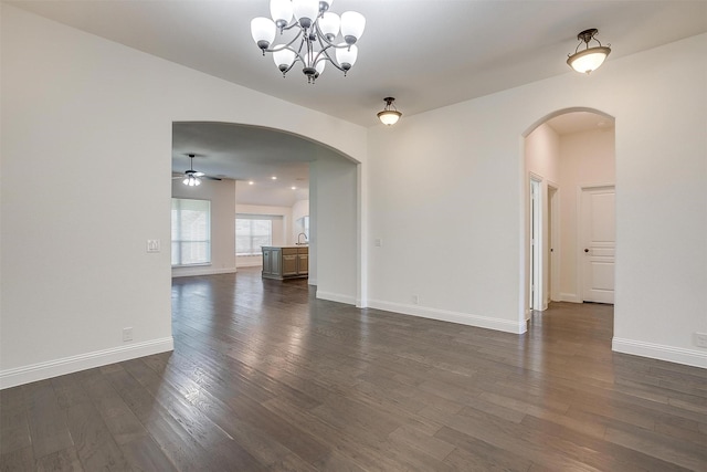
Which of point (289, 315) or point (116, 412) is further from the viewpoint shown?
point (289, 315)

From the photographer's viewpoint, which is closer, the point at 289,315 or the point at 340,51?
the point at 340,51

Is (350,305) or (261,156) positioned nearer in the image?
(350,305)

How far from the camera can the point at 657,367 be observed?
3.06 m

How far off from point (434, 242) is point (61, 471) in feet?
14.1

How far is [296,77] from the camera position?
3.79m

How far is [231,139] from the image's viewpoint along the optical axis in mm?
6191

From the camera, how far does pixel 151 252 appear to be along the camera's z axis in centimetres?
340

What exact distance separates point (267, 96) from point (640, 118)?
163 inches

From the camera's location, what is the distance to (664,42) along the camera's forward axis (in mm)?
3148

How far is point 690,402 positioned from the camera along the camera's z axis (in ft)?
7.98

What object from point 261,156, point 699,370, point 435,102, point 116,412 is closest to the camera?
point 116,412

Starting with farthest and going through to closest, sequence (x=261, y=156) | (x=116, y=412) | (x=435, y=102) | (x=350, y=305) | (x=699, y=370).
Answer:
1. (x=261, y=156)
2. (x=350, y=305)
3. (x=435, y=102)
4. (x=699, y=370)
5. (x=116, y=412)

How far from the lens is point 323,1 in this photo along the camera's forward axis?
2324 millimetres

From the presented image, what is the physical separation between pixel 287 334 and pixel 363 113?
3346mm

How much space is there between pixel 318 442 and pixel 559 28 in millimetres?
3733

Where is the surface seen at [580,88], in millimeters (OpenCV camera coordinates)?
(2495, -1615, 3645)

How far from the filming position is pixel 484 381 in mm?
2779

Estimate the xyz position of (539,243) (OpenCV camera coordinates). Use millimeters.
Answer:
(3030, 126, 5398)

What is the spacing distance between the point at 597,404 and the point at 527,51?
3.15 metres

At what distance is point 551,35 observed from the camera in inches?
118

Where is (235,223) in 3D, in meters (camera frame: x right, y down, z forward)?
(-4.33, -0.45, 12.20)

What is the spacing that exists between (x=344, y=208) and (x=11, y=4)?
4549mm
